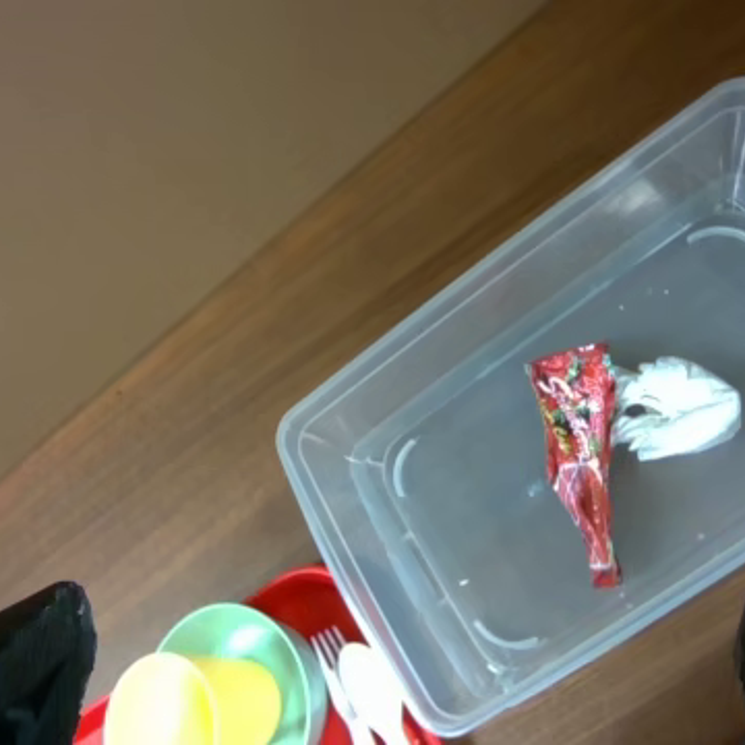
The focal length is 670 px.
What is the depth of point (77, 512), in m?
0.54
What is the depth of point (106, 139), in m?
0.40
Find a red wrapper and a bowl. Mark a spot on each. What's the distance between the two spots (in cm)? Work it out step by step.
Red wrapper: at (574, 383), depth ~ 38.2 cm
Bowl: at (224, 632), depth ~ 41.3 cm
Gap in the image plane ~ 25.9 cm
Depth gap = 41.3 - 38.2 = 3.1 cm
Total distance = sqrt(gap in the image plane**2 + depth gap**2) = sqrt(25.9**2 + 3.1**2) = 26.1 cm
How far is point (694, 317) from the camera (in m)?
0.41
